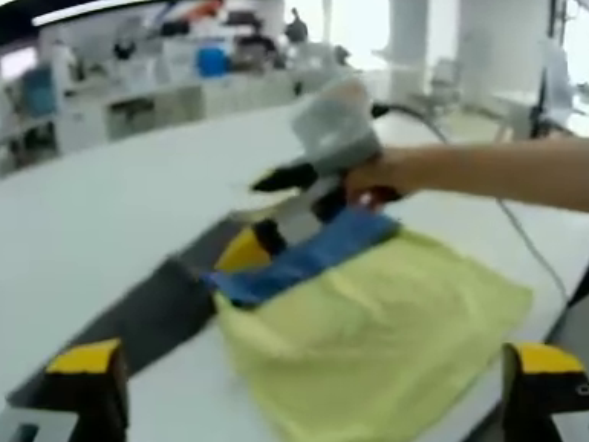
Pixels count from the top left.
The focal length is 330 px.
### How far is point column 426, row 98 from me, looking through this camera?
3530 millimetres.

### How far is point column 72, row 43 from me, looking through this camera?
4542 millimetres.

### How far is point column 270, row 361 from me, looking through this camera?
318 millimetres.

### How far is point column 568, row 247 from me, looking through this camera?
441 millimetres.

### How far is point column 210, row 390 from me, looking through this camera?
290 millimetres.

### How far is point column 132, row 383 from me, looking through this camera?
288 millimetres.

